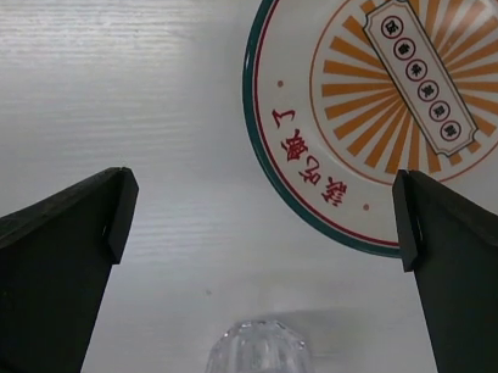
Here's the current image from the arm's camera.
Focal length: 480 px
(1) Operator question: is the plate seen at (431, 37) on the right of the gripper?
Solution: Yes
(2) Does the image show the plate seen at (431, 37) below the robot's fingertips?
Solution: No.
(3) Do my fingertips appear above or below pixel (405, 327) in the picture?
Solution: The fingertips appear above pixel (405, 327) in the picture.
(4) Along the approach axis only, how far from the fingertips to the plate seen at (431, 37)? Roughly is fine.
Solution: Looks like 13 centimetres.
